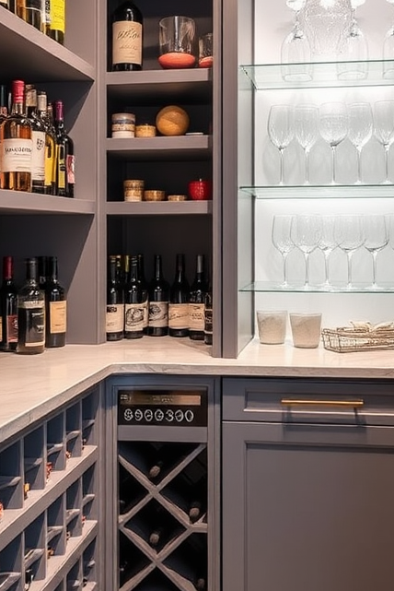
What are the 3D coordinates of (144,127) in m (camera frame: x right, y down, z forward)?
(-0.18, -0.58, 3.00)

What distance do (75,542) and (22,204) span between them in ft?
3.05

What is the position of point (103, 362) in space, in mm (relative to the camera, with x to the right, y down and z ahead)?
(-276, 196, 2592)

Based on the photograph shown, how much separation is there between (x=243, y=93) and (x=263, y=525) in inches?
52.4

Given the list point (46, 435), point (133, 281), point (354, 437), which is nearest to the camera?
point (46, 435)

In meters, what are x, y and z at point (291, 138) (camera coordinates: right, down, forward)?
(0.31, -0.52, 2.87)

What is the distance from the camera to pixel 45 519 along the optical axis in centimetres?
216

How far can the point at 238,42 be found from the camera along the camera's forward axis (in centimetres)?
269

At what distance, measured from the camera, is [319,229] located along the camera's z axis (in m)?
2.92

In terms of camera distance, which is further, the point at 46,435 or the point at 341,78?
the point at 341,78

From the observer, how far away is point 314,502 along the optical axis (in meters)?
2.63

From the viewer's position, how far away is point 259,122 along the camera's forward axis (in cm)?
300

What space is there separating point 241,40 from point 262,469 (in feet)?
4.54

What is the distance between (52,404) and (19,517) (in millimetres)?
263

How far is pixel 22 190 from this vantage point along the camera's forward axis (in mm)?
2423

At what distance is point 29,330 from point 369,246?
1.11 meters

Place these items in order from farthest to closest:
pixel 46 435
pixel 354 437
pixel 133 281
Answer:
pixel 133 281
pixel 354 437
pixel 46 435

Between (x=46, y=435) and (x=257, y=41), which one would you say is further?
(x=257, y=41)

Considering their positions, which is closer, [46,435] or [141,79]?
[46,435]

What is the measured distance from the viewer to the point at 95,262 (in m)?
2.93

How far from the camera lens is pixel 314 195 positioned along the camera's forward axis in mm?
2928

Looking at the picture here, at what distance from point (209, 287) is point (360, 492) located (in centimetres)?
91

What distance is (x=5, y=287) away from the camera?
2.83m
